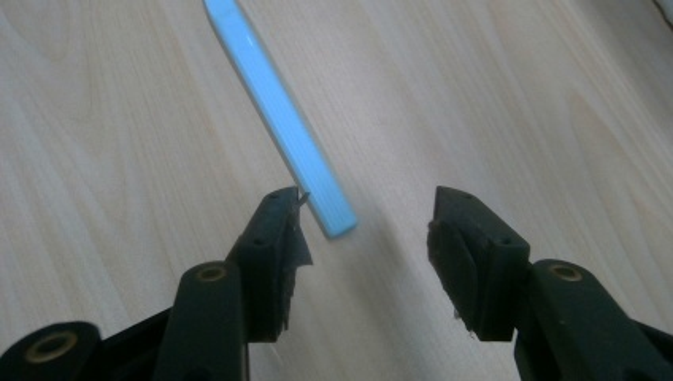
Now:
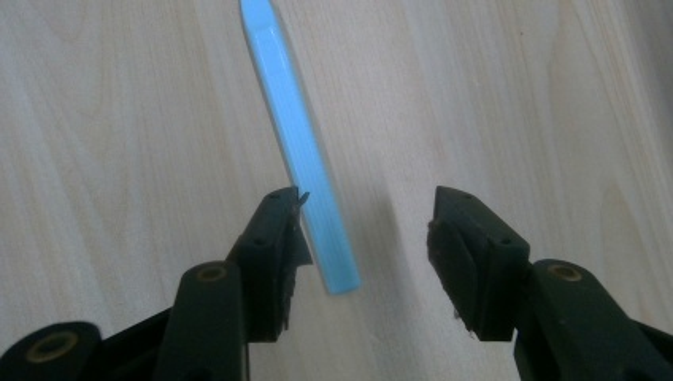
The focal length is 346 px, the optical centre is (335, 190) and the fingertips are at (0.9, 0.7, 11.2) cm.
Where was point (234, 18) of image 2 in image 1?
[200, 13]
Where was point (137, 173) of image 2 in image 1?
[134, 167]
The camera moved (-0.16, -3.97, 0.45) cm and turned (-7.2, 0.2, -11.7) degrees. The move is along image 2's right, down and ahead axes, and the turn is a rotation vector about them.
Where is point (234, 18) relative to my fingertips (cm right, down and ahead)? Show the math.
In image 1: (200, 13)
Lens distortion: small
With the camera's turn undone = (200, 13) rotated by (7.2, -0.2, 11.7) degrees = (234, -73)
Shift in y = -73 - 18 = -91 px
Pixels from centre = -73 - 190 = -263 px
Depth = (focal length * move down - pixels from centre * move ahead) / shift = (346 * (-3.97) - (-263) * 0.45) / (-91) = (-1373.62 - (-118.35)) / (-91) = -1255.27 / (-91) = 13.8 cm
Right of the camera = (x - centre x) * depth / focal length = (234 - 335) * 13.8 / 346 = -4.0 cm
Down from the camera = (y - centre y) * depth / focal length = (18 - 190) * 13.8 / 346 = -6.9 cm
From the fingertips = (right, down, depth) - fingertips = (-4.0, -6.9, 13.8) - (0.9, 0.7, 11.2) = (-4.9, -7.6, 2.6) cm
Is that point where the fingertips would close? no
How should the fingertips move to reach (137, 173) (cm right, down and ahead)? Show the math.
In image 1: (134, 167)
Lens distortion: small
With the camera's turn undone = (134, 167) rotated by (7.2, -0.2, 11.7) degrees = (141, 81)
Shift in y = 81 - 173 = -92 px
Pixels from centre = 81 - 190 = -109 px
Depth = (focal length * move down - pixels from centre * move ahead) / shift = (346 * (-3.97) - (-109) * 0.45) / (-92) = (-1373.62 - (-49.05)) / (-92) = -1324.57 / (-92) = 14.4 cm
Right of the camera = (x - centre x) * depth / focal length = (137 - 335) * 14.4 / 346 = -8.2 cm
Down from the camera = (y - centre y) * depth / focal length = (173 - 190) * 14.4 / 346 = -0.7 cm
From the fingertips = (right, down, depth) - fingertips = (-8.2, -0.7, 14.4) - (0.9, 0.7, 11.2) = (-9.1, -1.4, 3.2) cm
Is that point where the fingertips would close? no
